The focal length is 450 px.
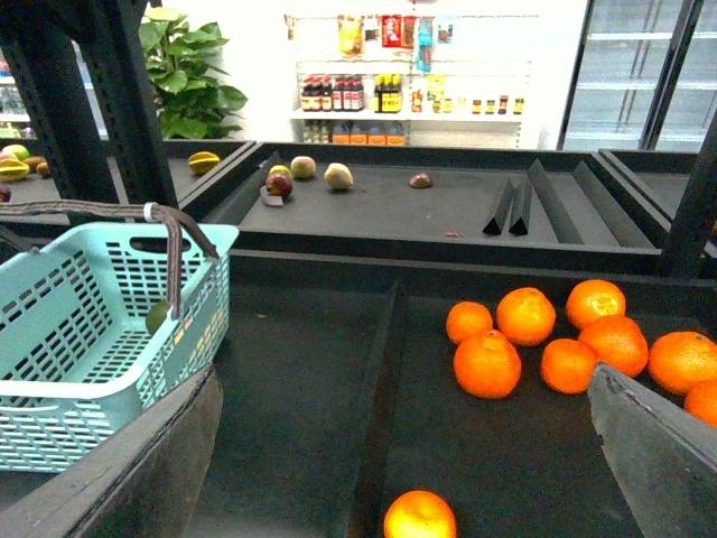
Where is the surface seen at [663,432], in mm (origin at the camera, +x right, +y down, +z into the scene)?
(53, 27, 77)

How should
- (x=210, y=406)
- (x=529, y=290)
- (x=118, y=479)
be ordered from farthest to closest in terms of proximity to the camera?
(x=529, y=290) → (x=210, y=406) → (x=118, y=479)

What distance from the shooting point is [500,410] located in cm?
62.2

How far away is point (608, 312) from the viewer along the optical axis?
69.5 centimetres

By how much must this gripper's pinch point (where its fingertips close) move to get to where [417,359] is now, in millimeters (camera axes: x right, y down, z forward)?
(86, 114, 619)

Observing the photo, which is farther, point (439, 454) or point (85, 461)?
point (439, 454)

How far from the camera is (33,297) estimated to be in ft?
2.05

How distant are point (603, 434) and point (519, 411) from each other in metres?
0.57

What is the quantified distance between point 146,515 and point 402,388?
618mm

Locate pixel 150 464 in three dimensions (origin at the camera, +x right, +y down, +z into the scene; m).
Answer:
(-0.034, 0.031, 0.072)

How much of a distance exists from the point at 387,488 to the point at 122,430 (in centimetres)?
51.4

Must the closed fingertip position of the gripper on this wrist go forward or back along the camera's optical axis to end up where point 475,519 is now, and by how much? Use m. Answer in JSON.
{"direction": "forward", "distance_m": 0.393}

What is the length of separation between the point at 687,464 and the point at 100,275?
837 mm

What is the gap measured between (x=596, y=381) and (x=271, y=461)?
543 millimetres

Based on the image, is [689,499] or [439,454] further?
[439,454]

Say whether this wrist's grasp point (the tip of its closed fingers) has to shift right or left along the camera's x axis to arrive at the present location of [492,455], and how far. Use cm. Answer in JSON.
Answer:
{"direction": "right", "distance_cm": 16.1}

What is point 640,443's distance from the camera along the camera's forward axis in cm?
8.3

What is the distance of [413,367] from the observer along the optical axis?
70.5 centimetres

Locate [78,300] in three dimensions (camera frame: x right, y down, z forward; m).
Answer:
(-0.447, 0.043, 0.707)

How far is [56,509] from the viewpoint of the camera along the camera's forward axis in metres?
0.06

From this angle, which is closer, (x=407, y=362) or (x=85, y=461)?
(x=85, y=461)

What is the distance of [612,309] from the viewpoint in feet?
2.28

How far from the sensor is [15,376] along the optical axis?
59.3 centimetres

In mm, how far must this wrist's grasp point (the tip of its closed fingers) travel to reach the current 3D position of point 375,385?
480

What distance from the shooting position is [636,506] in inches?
3.37

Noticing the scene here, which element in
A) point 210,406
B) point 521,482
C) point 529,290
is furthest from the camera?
point 529,290

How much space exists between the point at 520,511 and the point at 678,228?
0.58 metres
